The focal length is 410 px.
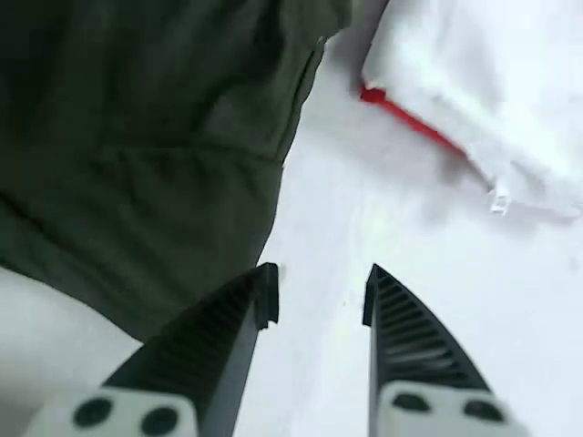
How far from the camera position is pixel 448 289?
23.4 centimetres

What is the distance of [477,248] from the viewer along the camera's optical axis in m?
0.235

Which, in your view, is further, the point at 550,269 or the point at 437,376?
the point at 550,269

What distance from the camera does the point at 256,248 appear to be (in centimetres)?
21.0

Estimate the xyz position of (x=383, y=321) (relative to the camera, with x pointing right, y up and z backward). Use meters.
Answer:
(0.021, -0.026, -0.105)

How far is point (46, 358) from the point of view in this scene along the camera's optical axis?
0.653ft

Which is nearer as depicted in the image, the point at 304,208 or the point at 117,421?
the point at 117,421

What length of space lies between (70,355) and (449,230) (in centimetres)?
20.7

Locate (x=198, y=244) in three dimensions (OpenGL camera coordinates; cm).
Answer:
(-5.1, -1.3, -20.4)

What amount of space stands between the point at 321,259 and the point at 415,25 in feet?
0.387

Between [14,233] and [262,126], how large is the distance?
126mm

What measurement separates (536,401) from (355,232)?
157mm

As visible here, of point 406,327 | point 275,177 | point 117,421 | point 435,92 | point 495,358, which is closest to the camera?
point 117,421

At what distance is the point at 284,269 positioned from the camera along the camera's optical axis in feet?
0.708

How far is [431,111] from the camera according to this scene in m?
0.174

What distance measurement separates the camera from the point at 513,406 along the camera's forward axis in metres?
0.248

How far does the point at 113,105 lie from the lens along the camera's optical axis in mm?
192

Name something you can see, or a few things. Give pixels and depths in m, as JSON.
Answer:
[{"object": "folded white shirt", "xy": [492, 82], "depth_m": 0.175}]
